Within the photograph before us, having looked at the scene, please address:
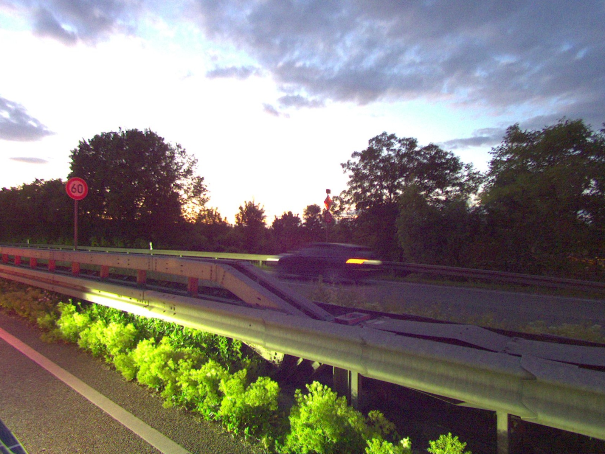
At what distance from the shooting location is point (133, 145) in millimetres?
33421

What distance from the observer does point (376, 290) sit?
12.2 metres

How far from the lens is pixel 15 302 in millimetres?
6488

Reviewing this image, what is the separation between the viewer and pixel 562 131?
45.3 ft

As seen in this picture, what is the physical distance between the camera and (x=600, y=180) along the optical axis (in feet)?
50.3

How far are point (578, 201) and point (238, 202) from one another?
33703 millimetres

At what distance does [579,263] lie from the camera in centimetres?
1480

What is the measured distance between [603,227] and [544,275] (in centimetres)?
262

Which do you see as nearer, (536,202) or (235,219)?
(536,202)

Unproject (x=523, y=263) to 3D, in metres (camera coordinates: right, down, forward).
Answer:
(8.96, 1.46, 15.82)

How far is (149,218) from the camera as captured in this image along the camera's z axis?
103ft

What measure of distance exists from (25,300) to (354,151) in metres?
31.8

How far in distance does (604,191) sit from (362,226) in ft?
66.5

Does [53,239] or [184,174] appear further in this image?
[53,239]

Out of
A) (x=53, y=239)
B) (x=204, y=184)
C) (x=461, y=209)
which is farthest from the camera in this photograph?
(x=53, y=239)

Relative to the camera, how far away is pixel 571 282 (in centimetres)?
1227

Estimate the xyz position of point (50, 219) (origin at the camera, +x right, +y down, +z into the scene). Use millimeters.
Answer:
(-31364, -926, 45332)

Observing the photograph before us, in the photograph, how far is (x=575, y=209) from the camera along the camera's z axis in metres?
14.7

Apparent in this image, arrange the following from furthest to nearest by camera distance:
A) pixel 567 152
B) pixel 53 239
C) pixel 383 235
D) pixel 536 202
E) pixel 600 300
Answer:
pixel 53 239, pixel 383 235, pixel 536 202, pixel 567 152, pixel 600 300

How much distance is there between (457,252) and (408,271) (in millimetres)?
5679

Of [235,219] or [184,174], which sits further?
[235,219]

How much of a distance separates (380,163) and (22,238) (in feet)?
190

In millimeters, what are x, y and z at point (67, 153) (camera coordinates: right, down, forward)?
(-23720, -7216, 36921)
